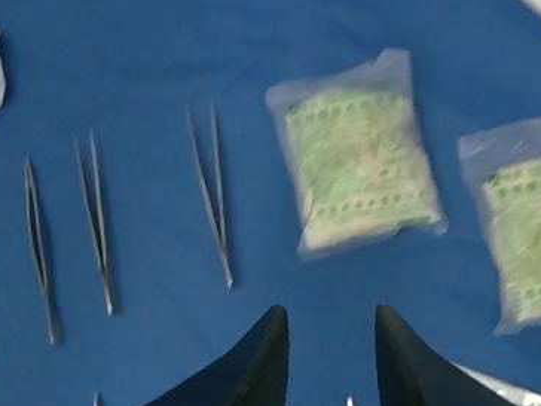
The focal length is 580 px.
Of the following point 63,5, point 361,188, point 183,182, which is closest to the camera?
point 361,188

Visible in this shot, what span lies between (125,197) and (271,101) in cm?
11.8

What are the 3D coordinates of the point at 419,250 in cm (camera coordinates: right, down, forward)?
(9.1, 2.9, 34.4)

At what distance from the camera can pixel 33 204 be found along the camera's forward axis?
422 mm

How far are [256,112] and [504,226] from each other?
177 millimetres

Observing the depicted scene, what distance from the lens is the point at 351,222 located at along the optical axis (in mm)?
346

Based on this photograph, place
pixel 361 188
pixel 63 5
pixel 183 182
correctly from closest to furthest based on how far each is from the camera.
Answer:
pixel 361 188 < pixel 183 182 < pixel 63 5

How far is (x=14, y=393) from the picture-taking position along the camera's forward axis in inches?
15.66

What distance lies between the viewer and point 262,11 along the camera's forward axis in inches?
15.90

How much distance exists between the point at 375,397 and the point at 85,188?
24.0cm

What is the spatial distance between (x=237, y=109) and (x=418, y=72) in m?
0.122

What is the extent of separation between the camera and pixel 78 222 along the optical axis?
410mm

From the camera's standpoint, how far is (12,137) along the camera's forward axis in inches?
17.15

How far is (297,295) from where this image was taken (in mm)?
360

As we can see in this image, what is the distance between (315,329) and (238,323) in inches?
1.97

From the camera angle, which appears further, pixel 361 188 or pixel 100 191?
pixel 100 191

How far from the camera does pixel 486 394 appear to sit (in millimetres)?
82

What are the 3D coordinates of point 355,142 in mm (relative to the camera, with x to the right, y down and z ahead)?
(54, -38, 357)

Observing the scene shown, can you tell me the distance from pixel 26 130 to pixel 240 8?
0.577 feet

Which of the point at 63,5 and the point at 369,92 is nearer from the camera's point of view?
the point at 369,92

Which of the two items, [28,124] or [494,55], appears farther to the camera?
[28,124]

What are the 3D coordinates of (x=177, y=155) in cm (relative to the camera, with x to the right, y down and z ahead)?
(-6.2, -3.2, 40.1)

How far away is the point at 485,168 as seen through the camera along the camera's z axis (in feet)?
1.108
